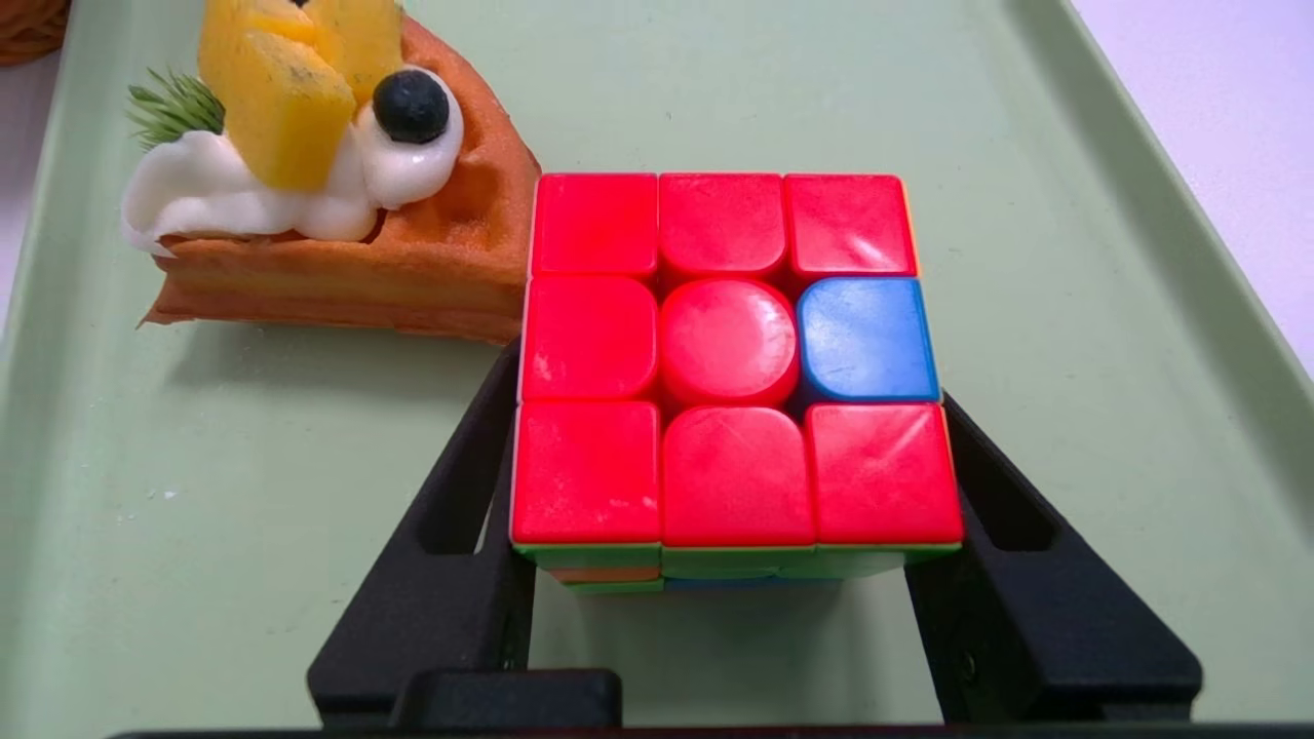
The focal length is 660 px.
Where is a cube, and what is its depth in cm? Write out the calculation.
Position in the image: (731, 370)
Endpoints: (660, 344), (796, 341)
Span in the image = sqrt((796 - 660)^2 + (344 - 341)^2) = 136 px
Physical span ≈ 1.9 cm
Distance from the camera = focal length * physical span / span in the image = 660 * 1.9 / 136 = 9.2 cm
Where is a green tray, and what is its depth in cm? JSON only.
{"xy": [257, 512], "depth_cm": 14.3}
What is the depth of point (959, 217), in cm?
16.7
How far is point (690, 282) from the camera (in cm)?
9.8
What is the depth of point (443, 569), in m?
0.082
